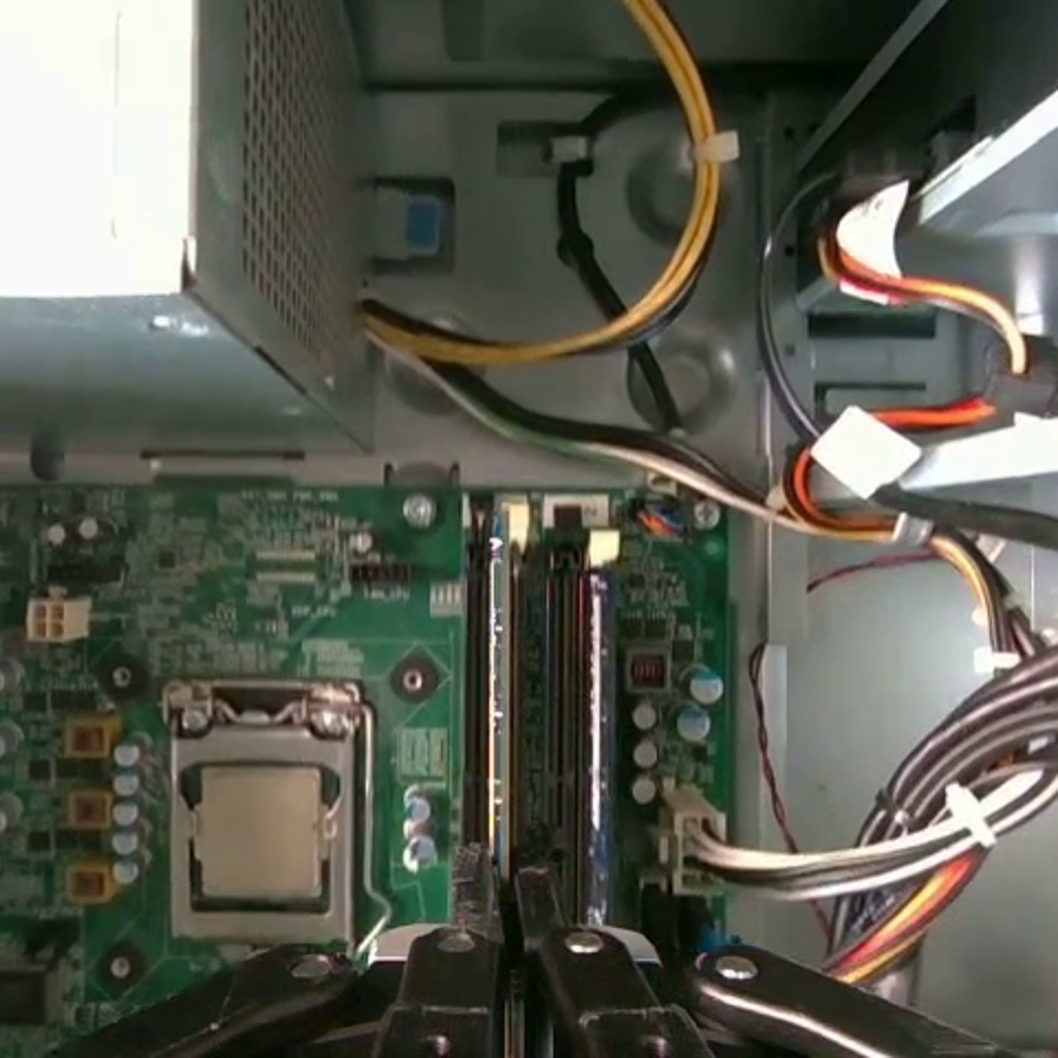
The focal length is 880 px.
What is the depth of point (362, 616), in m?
0.23
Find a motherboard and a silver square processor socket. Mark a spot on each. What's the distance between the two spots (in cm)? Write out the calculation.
Motherboard: at (126, 739), depth ~ 22.4 cm
Silver square processor socket: at (258, 821), depth ~ 21.9 cm
Offset across the image ~ 4.0 cm
Depth offset = 22.4 - 21.9 = 0.5 cm
Total distance = sqrt(offset across the image**2 + depth offset**2) = sqrt(4.0**2 + 0.5**2) = 4.0 cm
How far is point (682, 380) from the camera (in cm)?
23.5
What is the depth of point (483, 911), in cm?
11.8
